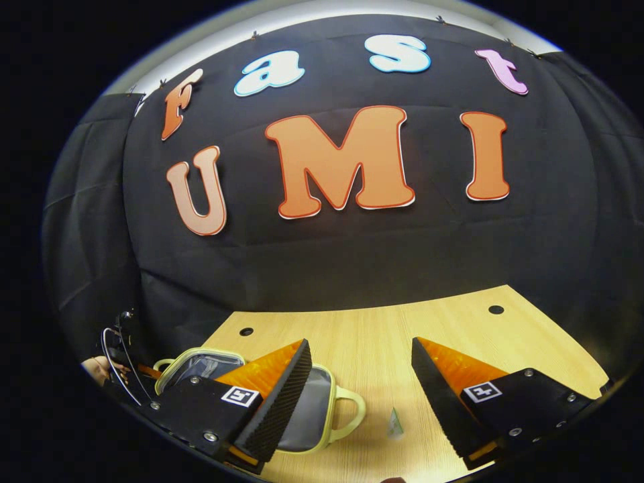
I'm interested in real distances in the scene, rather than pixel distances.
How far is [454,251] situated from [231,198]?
0.67 meters

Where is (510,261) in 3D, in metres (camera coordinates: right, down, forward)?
(0.629, 0.075, 0.520)

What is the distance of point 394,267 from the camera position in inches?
23.33

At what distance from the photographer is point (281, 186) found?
539mm

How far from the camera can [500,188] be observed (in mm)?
437

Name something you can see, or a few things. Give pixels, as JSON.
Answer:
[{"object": "small packet", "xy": [394, 422]}]

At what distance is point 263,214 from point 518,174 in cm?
76.2

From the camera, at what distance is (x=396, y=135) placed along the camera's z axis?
439 mm

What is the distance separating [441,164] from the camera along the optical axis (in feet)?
1.48

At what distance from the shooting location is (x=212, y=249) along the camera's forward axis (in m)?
0.66

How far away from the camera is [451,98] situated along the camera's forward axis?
36.3cm

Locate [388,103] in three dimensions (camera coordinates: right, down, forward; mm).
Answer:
(146, -388, 409)

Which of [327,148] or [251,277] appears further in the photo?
[251,277]

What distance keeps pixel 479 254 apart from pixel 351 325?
1.550 feet

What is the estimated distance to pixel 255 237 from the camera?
614 mm

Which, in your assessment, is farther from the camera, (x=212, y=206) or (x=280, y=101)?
(x=212, y=206)

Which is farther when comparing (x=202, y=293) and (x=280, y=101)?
(x=202, y=293)

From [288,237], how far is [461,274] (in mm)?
544
